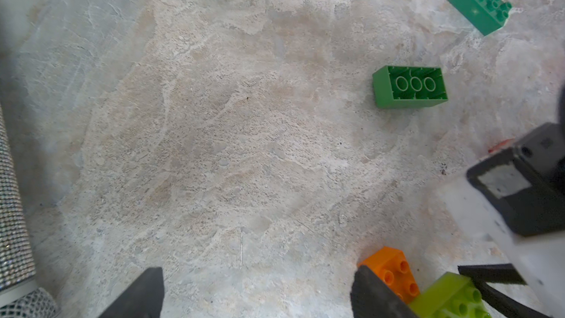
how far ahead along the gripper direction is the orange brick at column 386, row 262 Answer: Approximately 66 millimetres
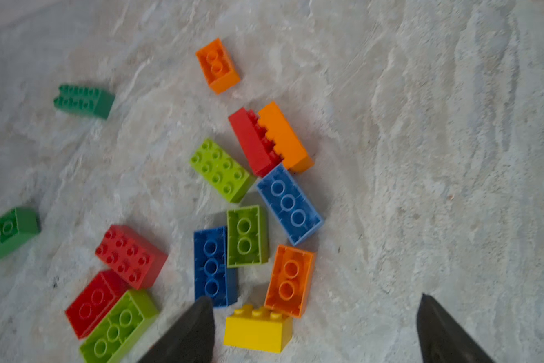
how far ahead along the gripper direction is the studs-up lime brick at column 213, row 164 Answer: Approximately 179 millimetres
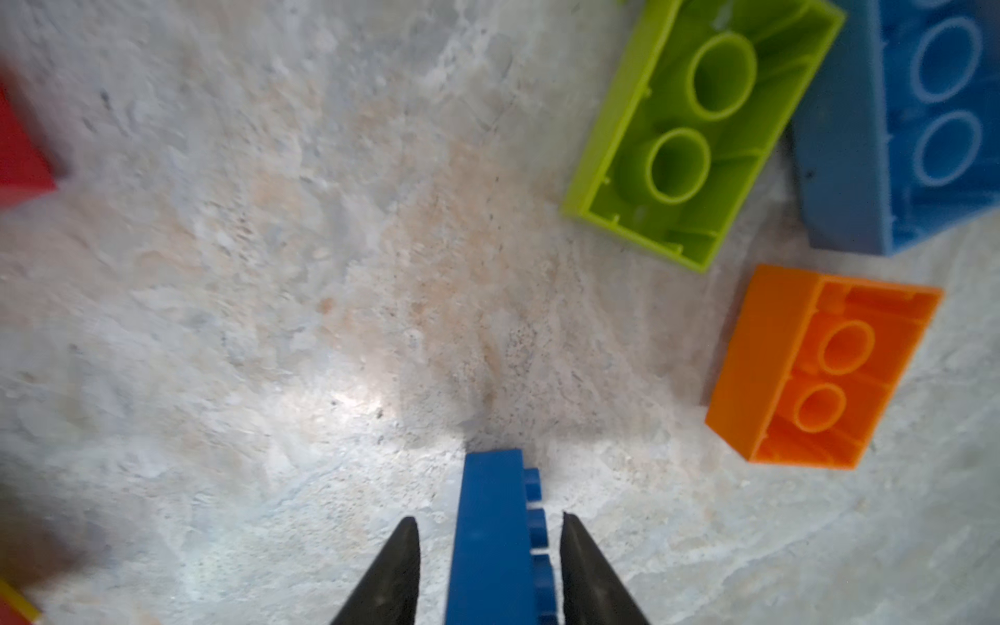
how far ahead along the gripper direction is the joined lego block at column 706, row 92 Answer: Approximately 27 millimetres
